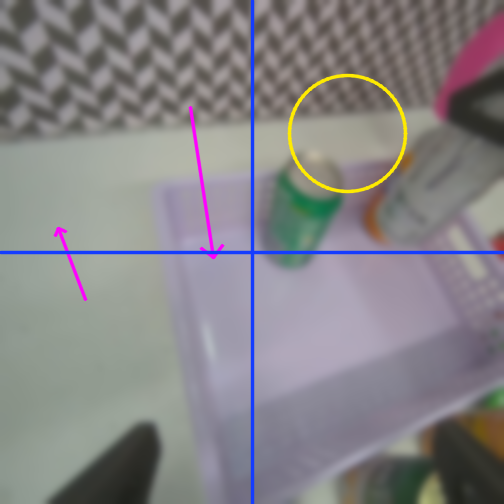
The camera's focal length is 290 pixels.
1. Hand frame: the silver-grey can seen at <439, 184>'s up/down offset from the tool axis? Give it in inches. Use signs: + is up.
1.5
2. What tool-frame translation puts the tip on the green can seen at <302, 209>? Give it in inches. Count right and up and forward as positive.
(0.8, 0.4, 7.6)
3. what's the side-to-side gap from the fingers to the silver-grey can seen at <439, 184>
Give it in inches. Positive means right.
4.7
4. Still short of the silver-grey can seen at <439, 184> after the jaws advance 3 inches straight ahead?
yes
